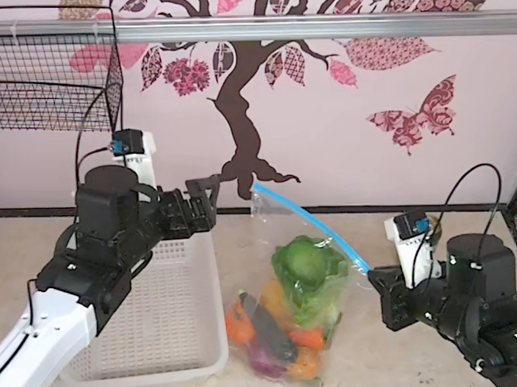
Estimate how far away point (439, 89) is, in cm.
107.7
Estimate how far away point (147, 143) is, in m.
0.701
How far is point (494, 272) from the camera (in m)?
0.588
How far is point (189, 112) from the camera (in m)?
1.108
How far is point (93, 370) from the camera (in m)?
0.981
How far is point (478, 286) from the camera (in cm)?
60.1
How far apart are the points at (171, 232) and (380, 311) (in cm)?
28.5
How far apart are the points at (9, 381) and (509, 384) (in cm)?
47.4
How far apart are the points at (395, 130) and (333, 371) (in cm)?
50.8
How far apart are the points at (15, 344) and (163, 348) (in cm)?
51.8
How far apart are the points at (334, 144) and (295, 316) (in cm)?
47.8
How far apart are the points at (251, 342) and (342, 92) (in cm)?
50.2
